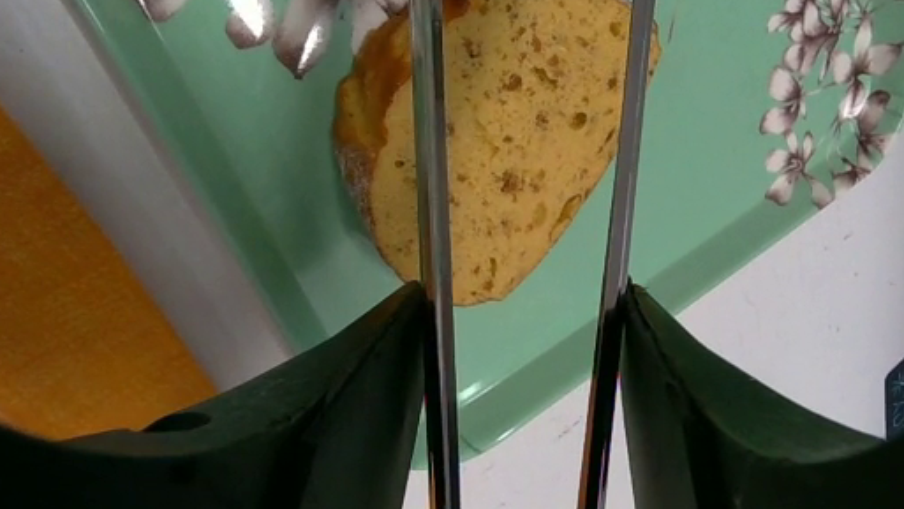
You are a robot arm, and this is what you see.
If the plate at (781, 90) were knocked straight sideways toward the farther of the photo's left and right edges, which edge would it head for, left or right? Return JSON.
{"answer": "left"}

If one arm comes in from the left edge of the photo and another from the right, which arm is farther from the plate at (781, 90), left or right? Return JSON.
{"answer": "left"}

